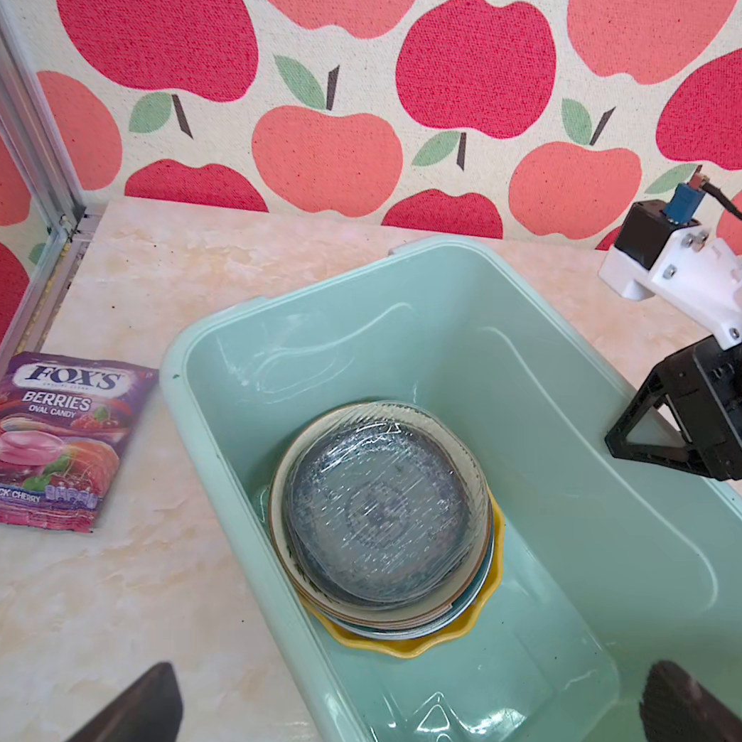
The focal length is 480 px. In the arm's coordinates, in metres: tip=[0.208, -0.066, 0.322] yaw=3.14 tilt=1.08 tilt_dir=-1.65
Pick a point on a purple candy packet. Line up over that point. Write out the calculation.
Purple candy packet: pixel (38, 436)
Spot straight below the gripper: (365, 728)
Error right in the picture ≈ -0.274 m
Error up in the picture ≈ 0.203 m
Picture right, in the arm's axes = (cos(yaw), sin(yaw)) = (cos(3.14), sin(3.14)) = (-1.000, 0.002)
Picture up, in the arm's axes = (-sin(yaw), cos(yaw)) = (-0.002, -1.000)
Move = error right · picture right + error up · picture up = -0.274 · (-1.000, 0.002) + 0.203 · (-0.002, -1.000) = (0.274, -0.204) m
Goal = tip + move = (0.208, -0.066) + (0.274, -0.204) = (0.482, -0.270) m
Length of the move = √(0.274² + (-0.204)²) = 0.342 m
Lined up to begin with (within 0.02 m)? 0.342 ≥ 0.02, so no
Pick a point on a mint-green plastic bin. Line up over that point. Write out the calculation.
Mint-green plastic bin: pixel (305, 299)
Spot straight below the gripper: (365, 728)
Error right in the picture ≈ -0.050 m
Error up in the picture ≈ 0.228 m
Picture right, in the arm's axes = (cos(yaw), sin(yaw)) = (cos(3.14), sin(3.14)) = (-1.000, 0.002)
Picture up, in the arm's axes = (-sin(yaw), cos(yaw)) = (-0.002, -1.000)
Move = error right · picture right + error up · picture up = -0.050 · (-1.000, 0.002) + 0.228 · (-0.002, -1.000) = (0.050, -0.228) m
Goal = tip + move = (0.208, -0.066) + (0.050, -0.228) = (0.258, -0.294) m
Length of the move = √(0.050² + (-0.228)²) = 0.233 m
Lined up to begin with (within 0.02 m)? 0.233 ≥ 0.02, so no
